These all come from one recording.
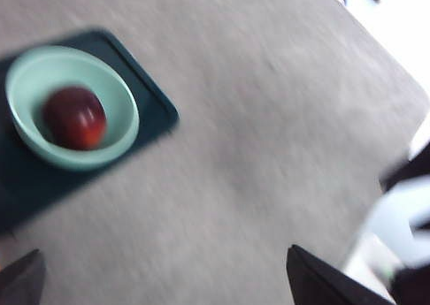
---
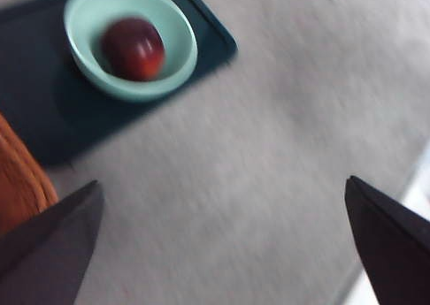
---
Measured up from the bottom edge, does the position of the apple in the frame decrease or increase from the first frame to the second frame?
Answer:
increase
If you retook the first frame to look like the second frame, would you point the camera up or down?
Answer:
down
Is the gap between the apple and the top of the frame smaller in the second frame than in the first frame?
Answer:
yes
